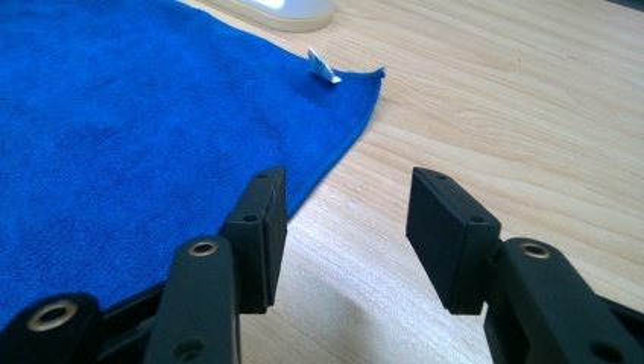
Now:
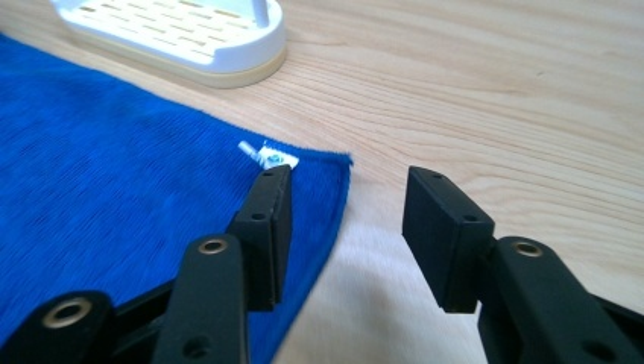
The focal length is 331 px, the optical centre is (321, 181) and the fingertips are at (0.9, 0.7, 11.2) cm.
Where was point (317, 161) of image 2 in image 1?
[356, 79]
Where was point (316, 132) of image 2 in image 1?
[352, 68]
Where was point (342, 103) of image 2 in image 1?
[372, 54]
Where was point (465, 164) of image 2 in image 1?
[459, 103]
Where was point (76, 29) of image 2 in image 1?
out of view
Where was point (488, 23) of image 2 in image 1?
[485, 24]
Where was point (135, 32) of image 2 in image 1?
out of view
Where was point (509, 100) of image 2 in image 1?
[494, 72]
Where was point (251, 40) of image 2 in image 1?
out of view
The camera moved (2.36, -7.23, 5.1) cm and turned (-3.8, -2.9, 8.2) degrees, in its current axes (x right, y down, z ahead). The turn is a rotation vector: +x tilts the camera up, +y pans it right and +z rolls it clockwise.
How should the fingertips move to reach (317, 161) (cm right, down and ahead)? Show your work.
Same point in image 1: (356, 79)
Lens distortion: small
Without the rotation = (356, 79) rotated by (3.8, 2.9, -8.2) degrees = (357, 49)
Parallax in y = 49 − 161 = -112 px
Pixels from centre = 49 − 181 = -132 px
Depth = (focal length × move down − pixels from centre × move ahead) / parallax = (331 × (-7.23) − (-132) × 5.1) / (-112) = (-2393.13 − (-673.2)) / (-112) = -1719.93 / (-112) = 15.4 cm
Right of the camera = (x − centre x) × depth / focal length = (317 − 321) × 15.4 / 331 = -0.2 cm
Down from the camera = (y − centre y) × depth / focal length = (161 − 181) × 15.4 / 331 = -0.9 cm
Offset = (right, down, depth) − fingertips = (-0.2, -0.9, 15.4) − (0.9, 0.7, 11.2) = (-1.1, -1.6, 4.2) cm
If I closed now, would that point be between the fingertips? no
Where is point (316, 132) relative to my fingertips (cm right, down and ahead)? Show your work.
Same point in image 1: (352, 68)
Lens distortion: small
Without the rotation = (352, 68) rotated by (3.8, 2.9, -8.2) degrees = (351, 38)
Parallax in y = 38 − 132 = -94 px
Pixels from centre = 38 − 181 = -143 px
Depth = (focal length × move down − pixels from centre × move ahead) / parallax = (331 × (-7.23) − (-143) × 5.1) / (-94) = (-2393.13 − (-729.3)) / (-94) = -1663.83 / (-94) = 17.7 cm
Right of the camera = (x − centre x) × depth / focal length = (316 − 321) × 17.7 / 331 = -0.3 cm
Down from the camera = (y − centre y) × depth / focal length = (132 − 181) × 17.7 / 331 = -2.6 cm
Offset = (right, down, depth) − fingertips = (-0.3, -2.6, 17.7) − (0.9, 0.7, 11.2) = (-1.2, -3.3, 6.5) cm
If I closed now, would that point be between the fingertips? no
